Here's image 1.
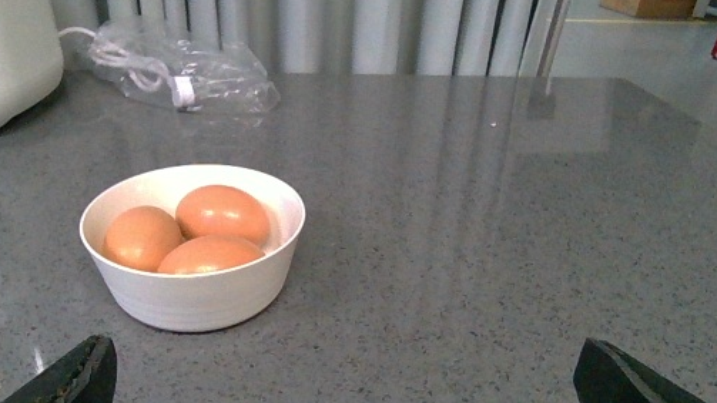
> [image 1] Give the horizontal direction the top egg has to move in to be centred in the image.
right
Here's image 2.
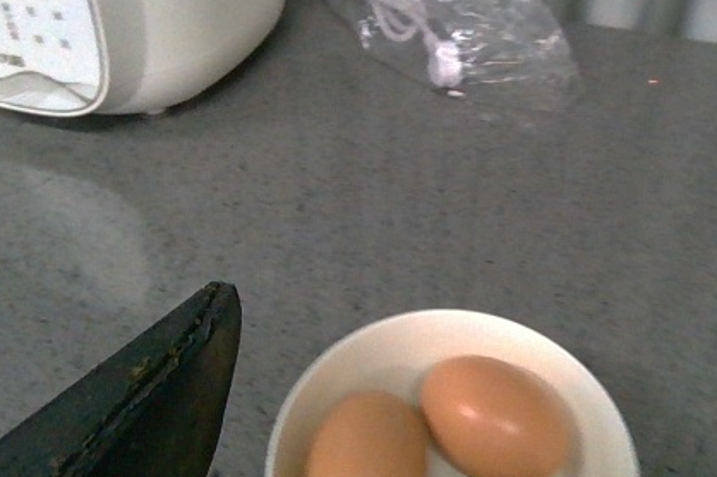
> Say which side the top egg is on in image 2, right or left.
right
